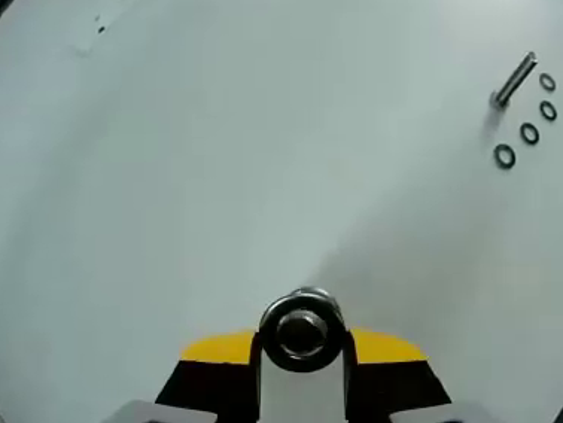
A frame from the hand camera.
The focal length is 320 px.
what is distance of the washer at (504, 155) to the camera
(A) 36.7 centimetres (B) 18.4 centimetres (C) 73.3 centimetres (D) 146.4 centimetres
B
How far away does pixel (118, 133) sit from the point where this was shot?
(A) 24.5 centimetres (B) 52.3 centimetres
A
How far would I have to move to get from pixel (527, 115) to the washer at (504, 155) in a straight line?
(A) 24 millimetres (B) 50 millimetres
B
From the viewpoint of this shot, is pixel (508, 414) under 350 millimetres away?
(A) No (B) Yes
B
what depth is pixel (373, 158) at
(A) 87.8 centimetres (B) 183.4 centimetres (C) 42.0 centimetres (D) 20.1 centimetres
D
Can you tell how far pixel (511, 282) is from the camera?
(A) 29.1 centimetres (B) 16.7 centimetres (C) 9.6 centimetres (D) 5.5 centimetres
B
